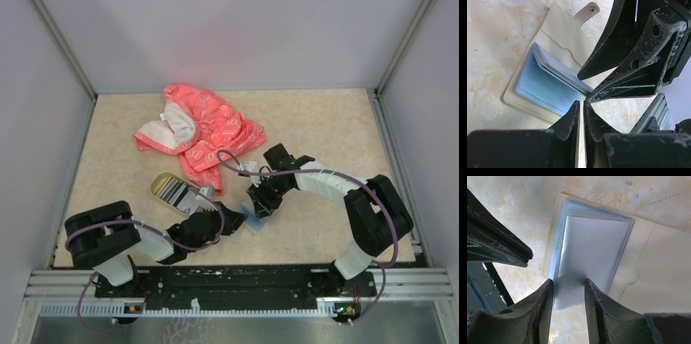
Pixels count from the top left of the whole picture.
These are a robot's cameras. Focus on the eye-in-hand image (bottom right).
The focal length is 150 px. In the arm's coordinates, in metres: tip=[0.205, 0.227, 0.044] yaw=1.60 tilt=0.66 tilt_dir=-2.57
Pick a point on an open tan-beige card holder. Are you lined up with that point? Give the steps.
Open tan-beige card holder: pixel (670, 274)
Spot straight below the gripper: (569, 281)
Error right in the picture: about 0.089 m
Error up in the picture: about 0.010 m
Picture right, in the arm's axes = (cos(yaw), sin(yaw)) = (cos(1.60), sin(1.60)) = (-0.029, 1.000)
Picture up, in the arm's axes = (-sin(yaw), cos(yaw)) = (-1.000, -0.029)
Move = error right * picture right + error up * picture up = 0.089 * (-0.029, 1.000) + 0.010 * (-1.000, -0.029) = (-0.013, 0.089) m
Goal = tip + move = (0.205, 0.227) + (-0.013, 0.089) = (0.192, 0.316) m
Length of the move = sqrt((-0.013)^2 + 0.089^2) = 0.090 m
Lined up (within 0.02 m)? 0.090 >= 0.02, so no
